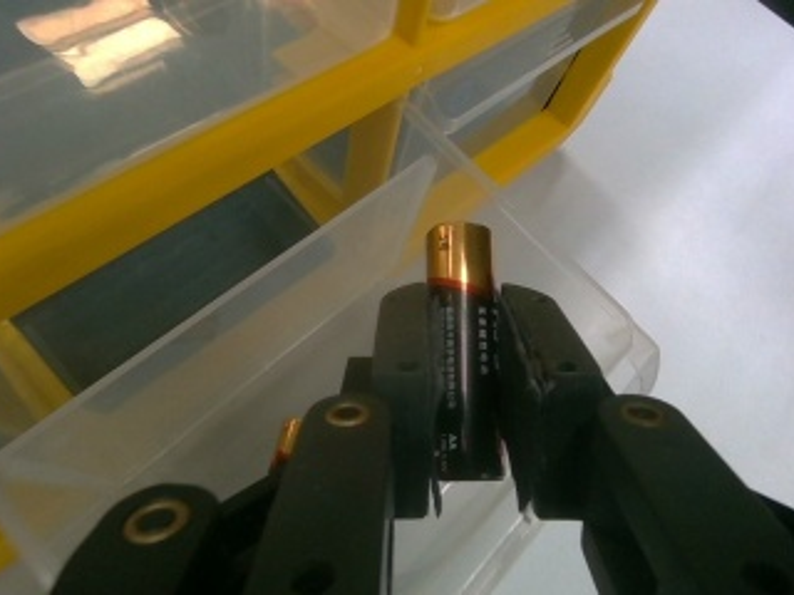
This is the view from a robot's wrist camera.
To fit around the gold cap at column 457, row 241, the fingers should spread 1.1cm.
